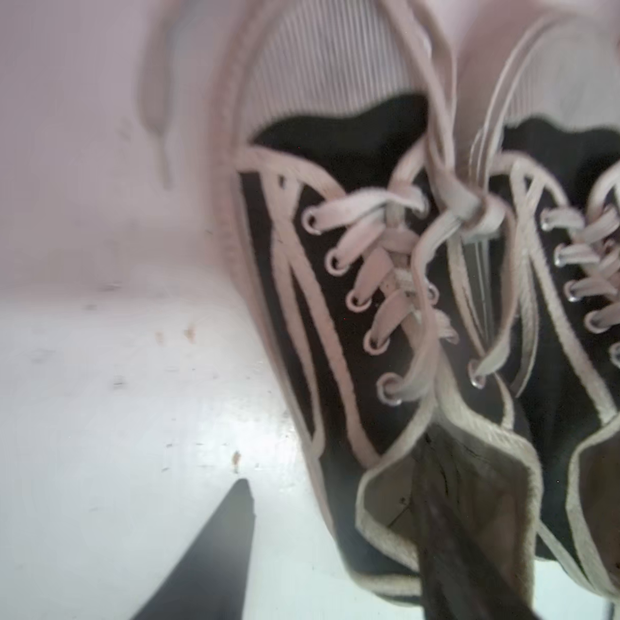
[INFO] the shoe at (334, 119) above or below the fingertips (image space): above
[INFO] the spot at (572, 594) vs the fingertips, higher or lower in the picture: lower
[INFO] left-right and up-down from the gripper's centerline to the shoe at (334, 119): 0.2 cm right, 8.8 cm up
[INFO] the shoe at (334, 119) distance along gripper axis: 7.2 cm
